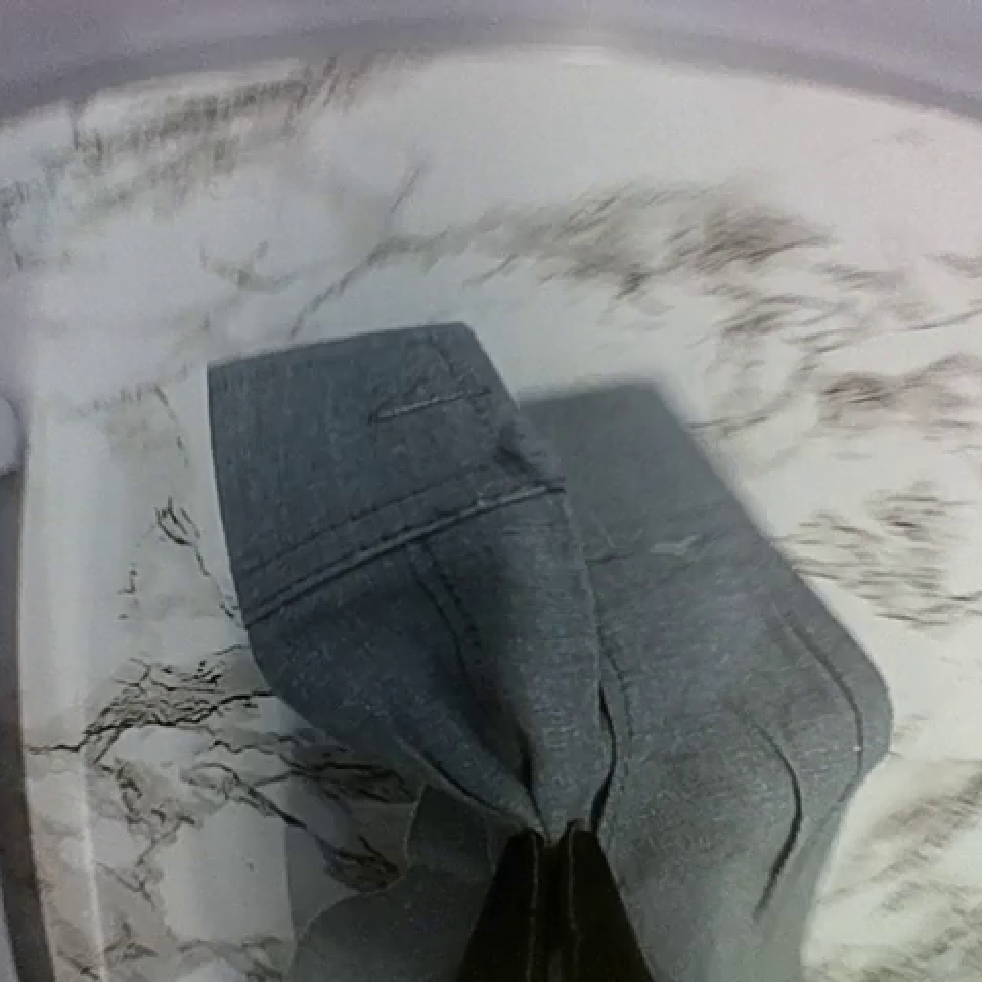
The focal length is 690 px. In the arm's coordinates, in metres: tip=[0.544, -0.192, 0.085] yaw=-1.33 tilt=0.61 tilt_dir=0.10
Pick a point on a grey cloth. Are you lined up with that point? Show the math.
Grey cloth: at (747, 710)
Where the gripper would land if lowered vertically: (530, 772)
Error right in the image ~ 0.053 m
Error up in the image ~ 0.014 m
Image right, in the arm's axes = (cos(yaw), sin(yaw)) = (cos(-1.33), sin(-1.33)) = (0.238, -0.971)
Image up, in the arm's axes = (-sin(yaw), cos(yaw)) = (0.971, 0.238)
Move = error right * image right + error up * image up = 0.053 * (0.238, -0.971) + 0.014 * (0.971, 0.238) = (0.026, -0.048) m
New position = tip + move = (0.544, -0.192) + (0.026, -0.048) = (0.570, -0.240) m
Distance to move = sqrt(0.026**2 + (-0.048)**2) = 0.055 m
Lined up (within 0.02 m)? 0.055 >= 0.02, so no
